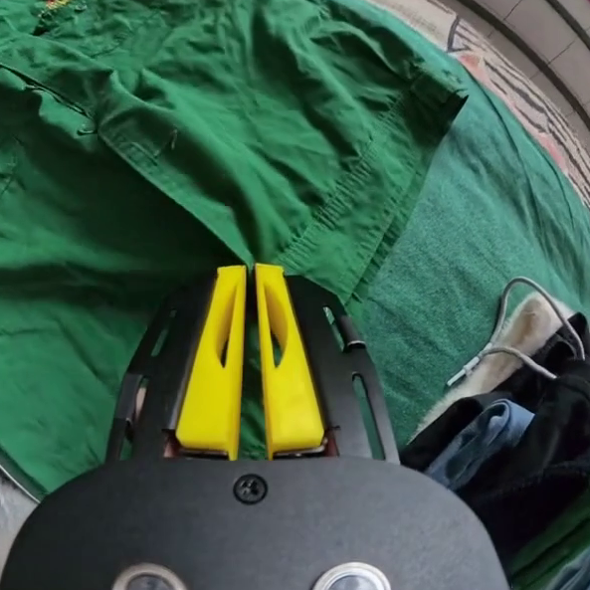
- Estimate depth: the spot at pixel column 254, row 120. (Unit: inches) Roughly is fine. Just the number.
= 10
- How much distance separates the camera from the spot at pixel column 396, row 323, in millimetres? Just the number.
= 296
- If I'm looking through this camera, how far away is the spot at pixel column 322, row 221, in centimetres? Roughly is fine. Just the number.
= 27
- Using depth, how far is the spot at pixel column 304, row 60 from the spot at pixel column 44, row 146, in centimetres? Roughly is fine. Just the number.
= 33
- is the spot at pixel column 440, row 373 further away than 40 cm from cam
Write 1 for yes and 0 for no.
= 0
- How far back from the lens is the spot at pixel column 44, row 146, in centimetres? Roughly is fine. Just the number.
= 21
